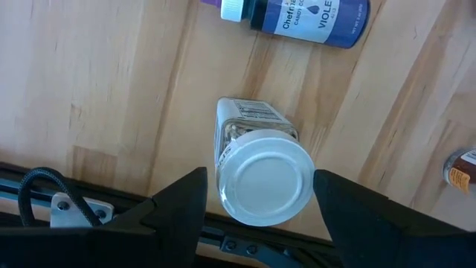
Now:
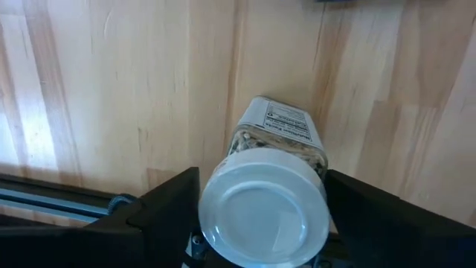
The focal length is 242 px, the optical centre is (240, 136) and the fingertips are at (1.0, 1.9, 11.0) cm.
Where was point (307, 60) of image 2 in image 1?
[239, 72]
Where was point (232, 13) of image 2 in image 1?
[182, 20]
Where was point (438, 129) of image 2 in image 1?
[325, 144]
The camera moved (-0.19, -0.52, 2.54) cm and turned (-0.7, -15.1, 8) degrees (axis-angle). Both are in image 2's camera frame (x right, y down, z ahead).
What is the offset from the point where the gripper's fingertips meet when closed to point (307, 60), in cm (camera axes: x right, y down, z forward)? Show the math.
In image 1: (239, 72)
Lens distortion: small, but the shift is too small to rely on once the turn is undone
Depth by eye ≈ 14.0 cm
Right of the camera = (x - centre x) * depth / focal length = (307 - 240) * 14.0 / 242 = 3.9 cm
Down from the camera = (y - centre y) * depth / focal length = (60 - 136) * 14.0 / 242 = -4.4 cm
Offset = (right, down, depth) - fingertips = (3.9, -4.4, 14.0) - (1.0, 1.9, 11.0) = (2.9, -6.3, 3.0) cm
Is that point where the fingertips would close? no
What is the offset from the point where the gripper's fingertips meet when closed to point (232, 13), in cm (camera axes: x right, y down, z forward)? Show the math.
In image 1: (182, 20)
Lens distortion: small
Without the rotation = (182, 20) rotated by (0.7, 15.1, -8) degrees = (231, 25)
Parallax in y = 25 - 13 = 12 px
Pixels from centre = 25 - 136 = -111 px
Depth = (focal length * move down - pixels from centre * move ahead) / parallax = (242 * (-0.52) - (-111) * 2.54) / 12 = (-125.84 - (-281.94)) / 12 = 156.1 / 12 = 13.0 cm
Right of the camera = (x - centre x) * depth / focal length = (232 - 240) * 13.0 / 242 = -0.4 cm
Down from the camera = (y - centre y) * depth / focal length = (13 - 136) * 13.0 / 242 = -6.6 cm
Offset = (right, down, depth) - fingertips = (-0.4, -6.6, 13.0) - (1.0, 1.9, 11.0) = (-1.4, -8.5, 2.0) cm
Is that point where the fingertips would close? no
